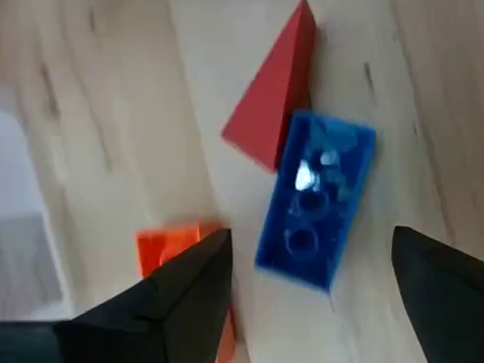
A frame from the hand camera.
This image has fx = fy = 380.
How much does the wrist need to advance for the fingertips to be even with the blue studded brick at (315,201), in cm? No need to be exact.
about 4cm
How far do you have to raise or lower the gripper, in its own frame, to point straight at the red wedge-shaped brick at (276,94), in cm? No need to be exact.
up: 4cm
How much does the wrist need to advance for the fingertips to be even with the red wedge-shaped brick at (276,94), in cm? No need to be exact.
about 5cm
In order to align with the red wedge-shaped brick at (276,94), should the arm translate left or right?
left
